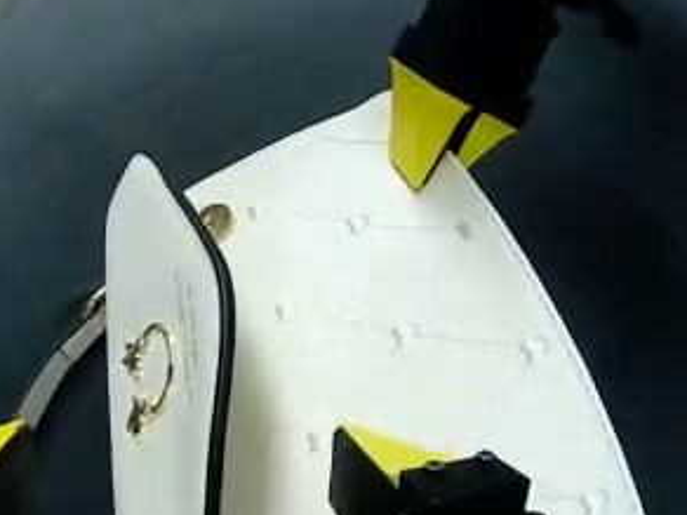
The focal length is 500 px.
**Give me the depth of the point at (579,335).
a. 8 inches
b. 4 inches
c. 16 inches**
a.

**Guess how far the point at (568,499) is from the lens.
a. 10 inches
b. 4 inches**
b.

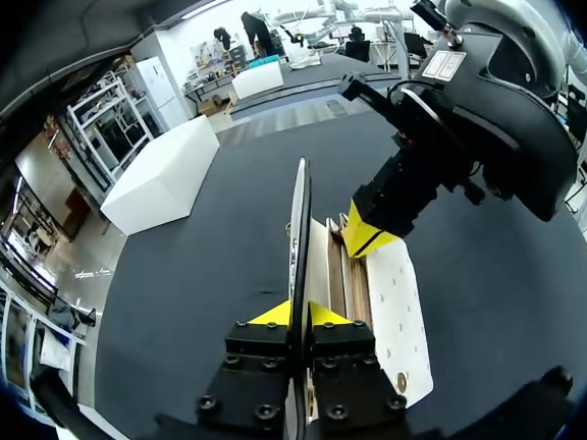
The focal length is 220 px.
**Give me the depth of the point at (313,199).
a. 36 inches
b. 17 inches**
b.

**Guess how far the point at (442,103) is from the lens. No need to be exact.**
3 inches.

